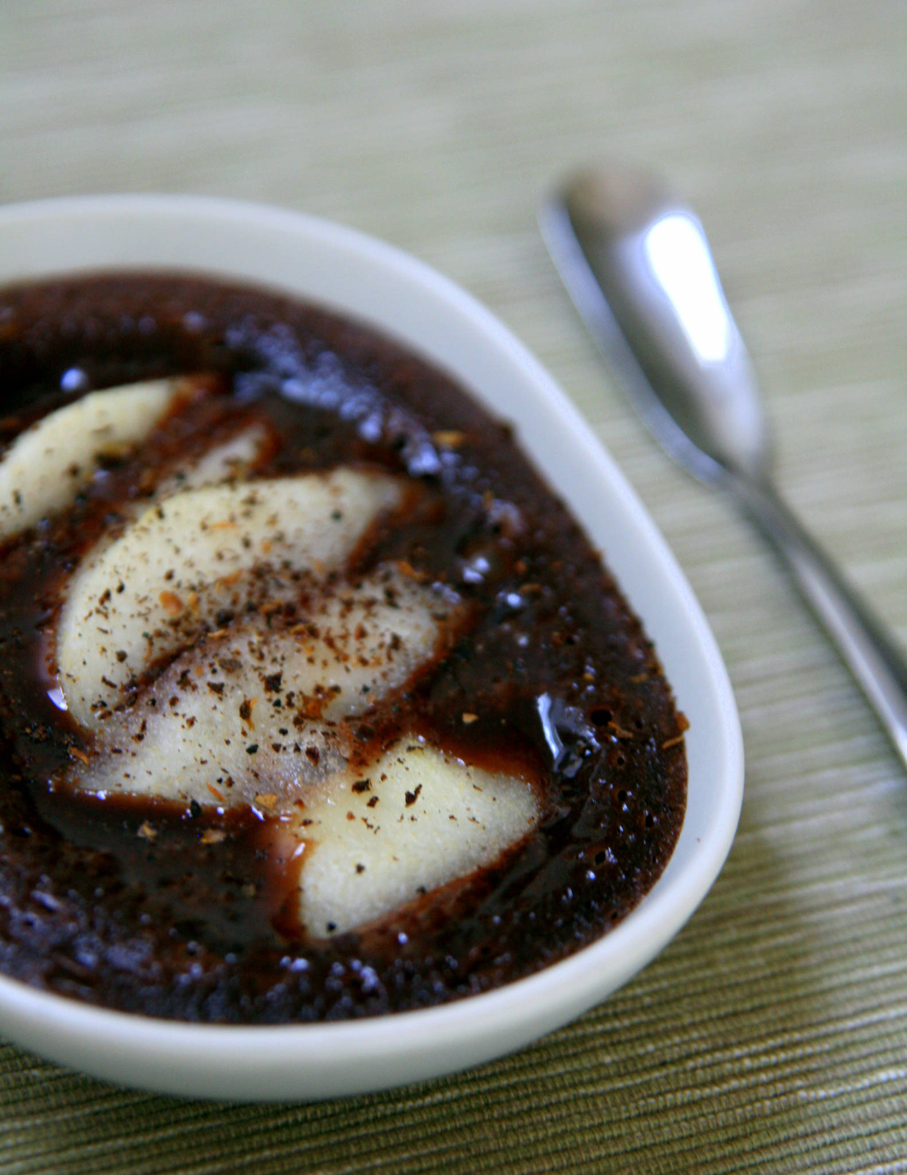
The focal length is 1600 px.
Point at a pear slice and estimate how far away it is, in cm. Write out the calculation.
Pixel: (271, 701)
Edge pixels: (84, 790), (454, 599)
Span in the image = sqrt((454 - 84)^2 + (790 - 599)^2) = 416 px
Actual span ≈ 5.0 cm
Depth = focal length * actual span / span in the image = 1600 * 5.0 / 416 = 19.2 cm
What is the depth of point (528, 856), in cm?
18.5
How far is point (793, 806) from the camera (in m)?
0.210
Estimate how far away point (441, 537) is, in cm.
21.4
